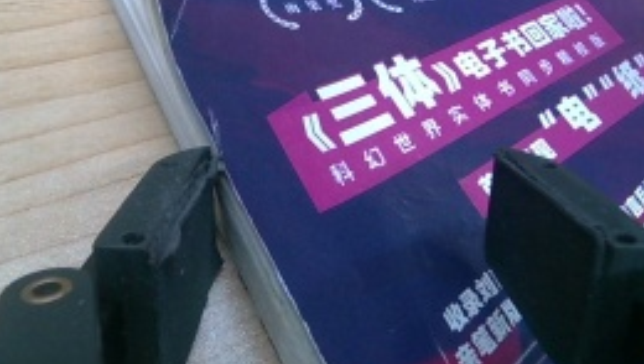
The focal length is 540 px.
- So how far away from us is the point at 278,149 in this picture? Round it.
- 0.11 m
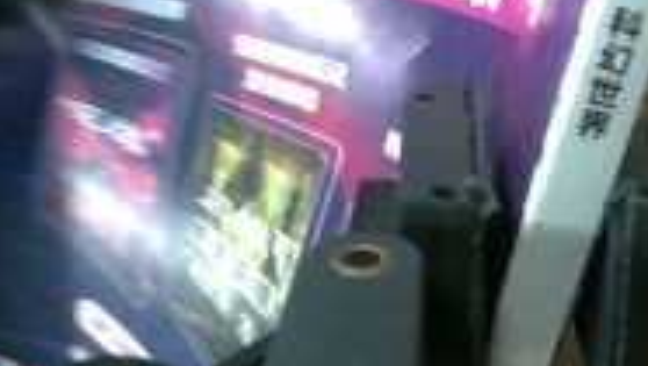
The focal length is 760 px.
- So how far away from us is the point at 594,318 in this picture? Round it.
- 0.08 m
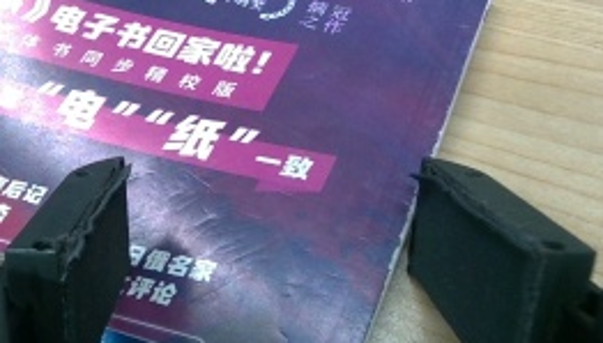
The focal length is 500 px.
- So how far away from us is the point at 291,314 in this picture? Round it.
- 0.10 m
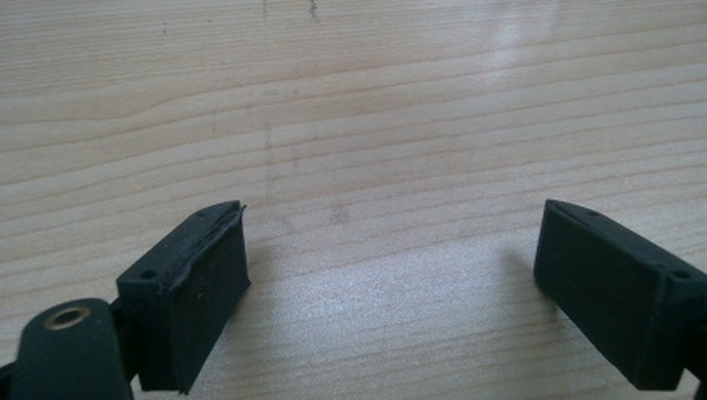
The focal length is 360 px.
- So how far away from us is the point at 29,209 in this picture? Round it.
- 0.12 m
